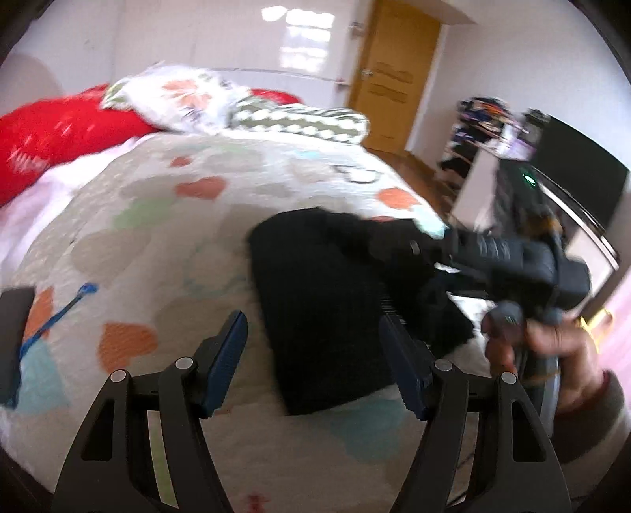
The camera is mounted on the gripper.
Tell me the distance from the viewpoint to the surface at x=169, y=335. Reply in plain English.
It's roughly 0.172 metres from the lens.
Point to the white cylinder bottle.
No white cylinder bottle in view, so I can't say.
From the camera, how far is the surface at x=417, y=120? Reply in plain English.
About 2.610 metres from the camera.
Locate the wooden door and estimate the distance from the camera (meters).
x=394, y=75, 2.167 metres
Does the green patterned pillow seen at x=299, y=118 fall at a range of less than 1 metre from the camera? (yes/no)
yes
